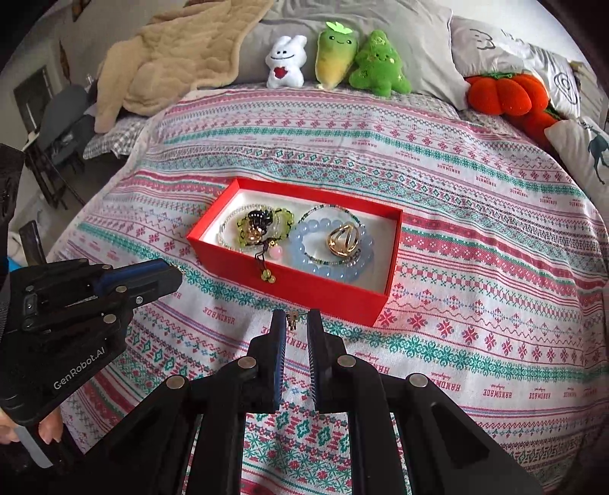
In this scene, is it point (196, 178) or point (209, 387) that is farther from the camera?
point (196, 178)

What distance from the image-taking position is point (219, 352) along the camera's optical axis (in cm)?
19.4

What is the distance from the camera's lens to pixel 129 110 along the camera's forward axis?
2.291 feet

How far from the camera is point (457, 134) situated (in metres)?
0.309

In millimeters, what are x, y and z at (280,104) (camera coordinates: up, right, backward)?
(317, -36, -411)

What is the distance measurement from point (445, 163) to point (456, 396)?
331mm

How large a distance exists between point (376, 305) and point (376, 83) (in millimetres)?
584

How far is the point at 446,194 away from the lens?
273 mm

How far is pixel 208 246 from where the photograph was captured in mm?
194

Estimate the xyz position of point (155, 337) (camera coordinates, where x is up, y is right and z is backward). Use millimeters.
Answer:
(-82, -146, -199)

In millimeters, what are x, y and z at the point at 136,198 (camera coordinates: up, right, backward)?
(98, -270, -314)

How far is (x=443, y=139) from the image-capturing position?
1.022 feet

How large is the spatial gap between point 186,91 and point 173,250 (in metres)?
0.604

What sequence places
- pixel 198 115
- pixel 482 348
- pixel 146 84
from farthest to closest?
pixel 146 84
pixel 198 115
pixel 482 348

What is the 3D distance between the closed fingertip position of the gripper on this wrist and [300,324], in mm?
66

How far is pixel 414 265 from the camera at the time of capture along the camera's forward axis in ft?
0.728

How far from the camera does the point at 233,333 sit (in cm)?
19.8

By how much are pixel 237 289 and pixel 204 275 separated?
1.77 inches

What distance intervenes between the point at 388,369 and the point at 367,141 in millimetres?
323

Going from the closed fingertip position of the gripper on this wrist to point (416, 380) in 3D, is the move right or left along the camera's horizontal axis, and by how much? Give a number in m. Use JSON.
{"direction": "right", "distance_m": 0.037}

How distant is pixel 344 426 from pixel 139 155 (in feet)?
2.655

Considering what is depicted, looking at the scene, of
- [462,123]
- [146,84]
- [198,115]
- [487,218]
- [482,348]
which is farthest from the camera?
[146,84]

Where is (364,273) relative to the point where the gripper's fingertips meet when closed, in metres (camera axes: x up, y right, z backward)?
(0.023, 0.052, -0.052)

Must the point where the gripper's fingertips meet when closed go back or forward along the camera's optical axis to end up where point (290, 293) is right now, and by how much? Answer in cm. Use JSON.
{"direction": "forward", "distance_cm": 6.7}

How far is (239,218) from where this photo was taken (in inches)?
9.27

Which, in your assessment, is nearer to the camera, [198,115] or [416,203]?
[416,203]

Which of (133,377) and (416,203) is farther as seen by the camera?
(416,203)
